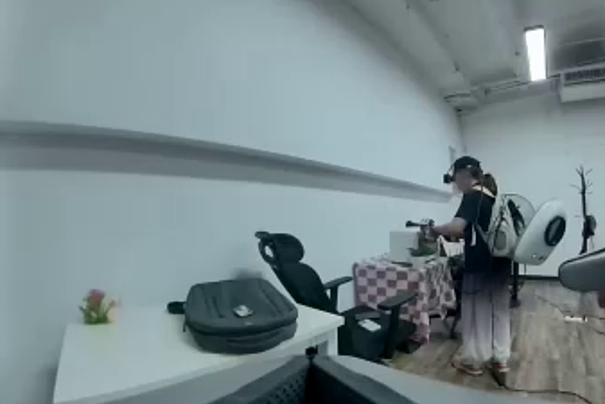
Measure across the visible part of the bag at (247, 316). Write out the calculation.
Actual size ~ 32.3 cm
Endpoints: (185, 316), (297, 316)
Apparent size = 297 - 185 = 112 px
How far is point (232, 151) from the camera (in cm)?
146.3
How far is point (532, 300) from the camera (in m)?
2.865
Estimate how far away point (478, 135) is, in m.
4.443
